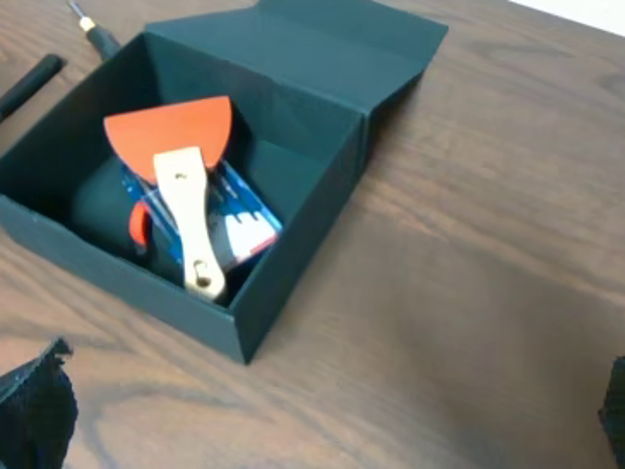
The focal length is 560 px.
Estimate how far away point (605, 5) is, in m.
0.588
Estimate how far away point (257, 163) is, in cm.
46.8
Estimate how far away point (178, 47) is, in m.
0.432
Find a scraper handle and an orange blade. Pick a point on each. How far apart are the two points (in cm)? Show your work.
Scraper handle: at (180, 168), depth ≈ 39.6 cm
Orange blade: at (158, 130), depth ≈ 41.9 cm
Offset in the image plane ≈ 3.8 cm
Depth offset = 41.9 - 39.6 = 2.3 cm
Distance = √(offset in the image plane² + depth offset²) = √(3.8² + 2.3²) = 4.4 cm
